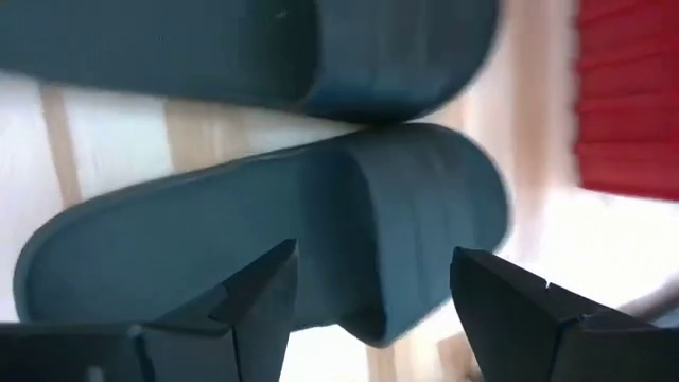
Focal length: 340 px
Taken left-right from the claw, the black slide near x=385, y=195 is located 0.3 inches to the right.
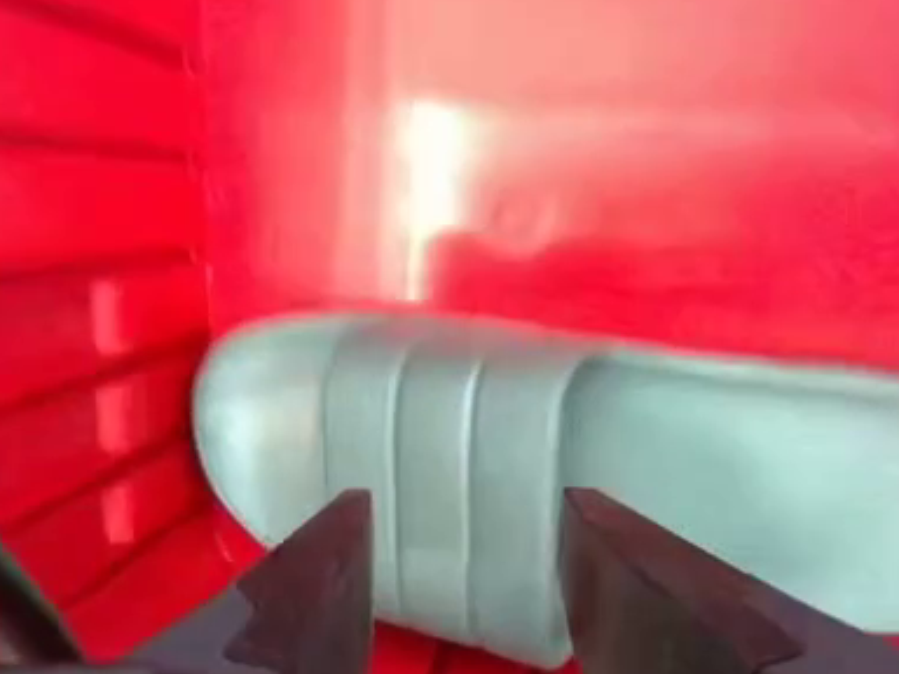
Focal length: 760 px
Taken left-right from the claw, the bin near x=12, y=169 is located 4.1 inches to the left.
